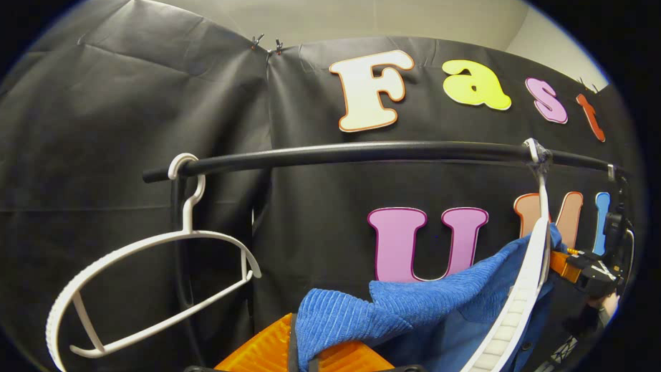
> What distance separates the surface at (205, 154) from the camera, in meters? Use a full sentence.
The surface at (205, 154) is at a depth of 0.460 m.
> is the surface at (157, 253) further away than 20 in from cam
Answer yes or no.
No
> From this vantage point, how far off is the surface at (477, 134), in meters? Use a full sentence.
The distance between the lens and the surface at (477, 134) is 0.533 m.
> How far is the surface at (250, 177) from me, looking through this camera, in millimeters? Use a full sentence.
In this image, the depth of the surface at (250, 177) is roughly 608 mm.
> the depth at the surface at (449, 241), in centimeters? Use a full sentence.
The camera is separated from the surface at (449, 241) by 52.8 cm.
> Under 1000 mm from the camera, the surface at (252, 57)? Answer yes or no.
Yes
